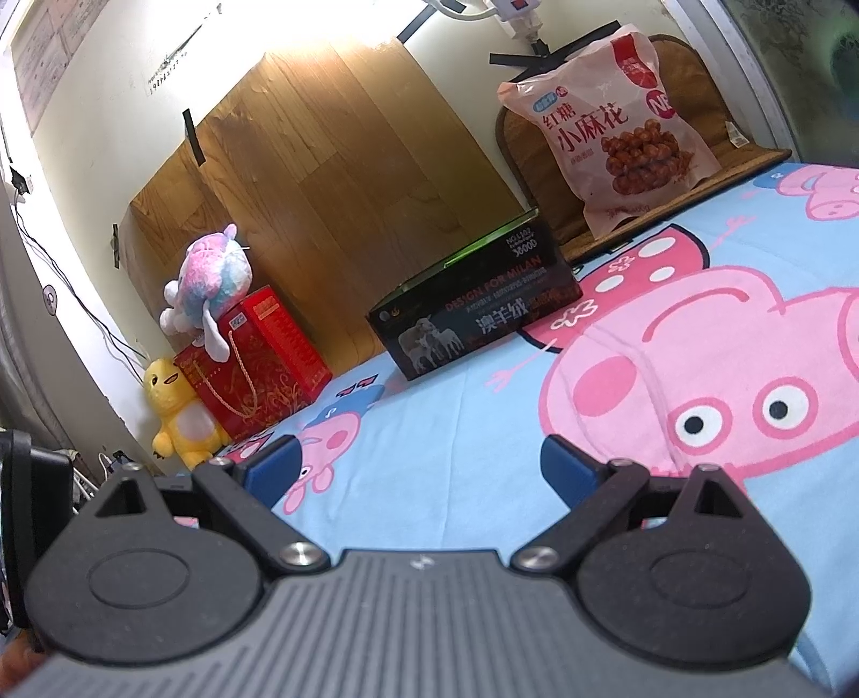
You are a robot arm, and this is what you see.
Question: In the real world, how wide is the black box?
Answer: About 8.9 cm across.

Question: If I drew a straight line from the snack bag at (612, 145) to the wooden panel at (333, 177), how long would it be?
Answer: Straight line: 39.8 cm.

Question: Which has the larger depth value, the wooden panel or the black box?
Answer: The wooden panel.

